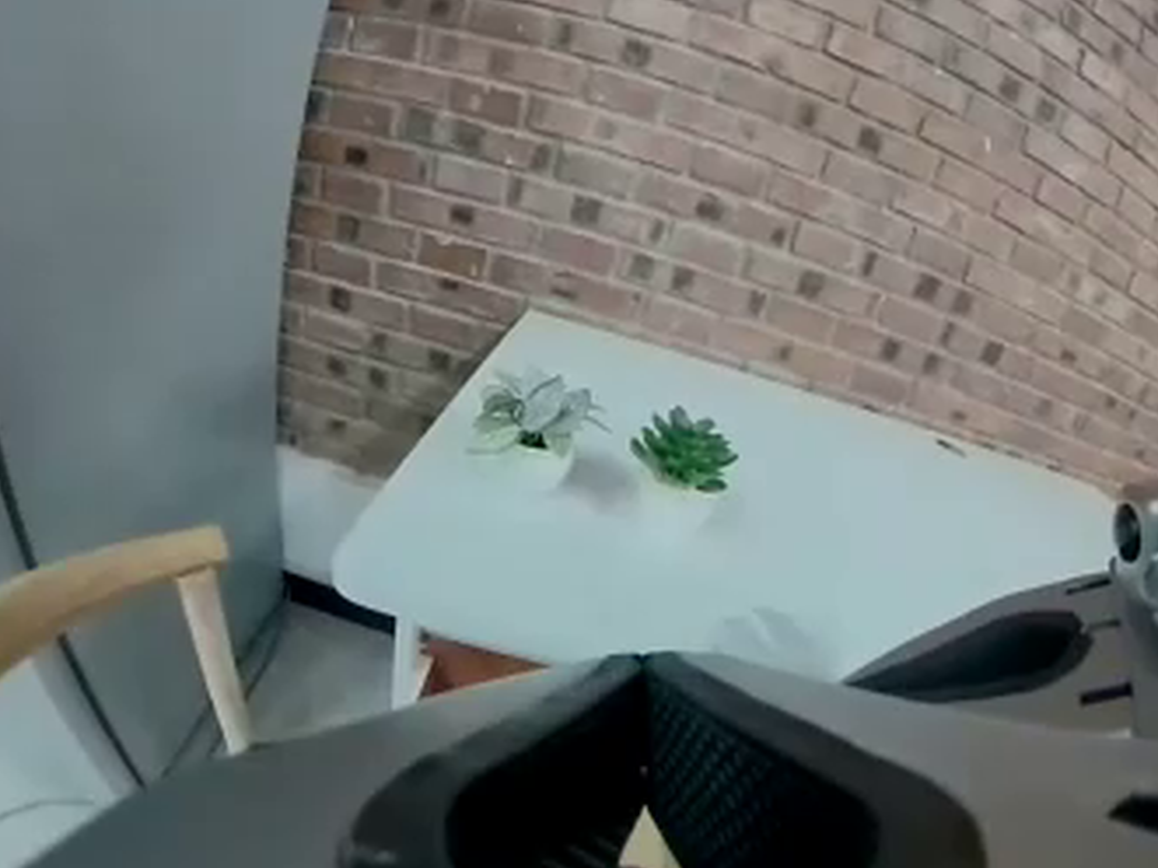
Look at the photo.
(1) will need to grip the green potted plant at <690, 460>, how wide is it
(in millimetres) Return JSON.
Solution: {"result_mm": 61}
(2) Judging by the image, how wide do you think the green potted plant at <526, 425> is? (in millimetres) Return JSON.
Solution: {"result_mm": 71}
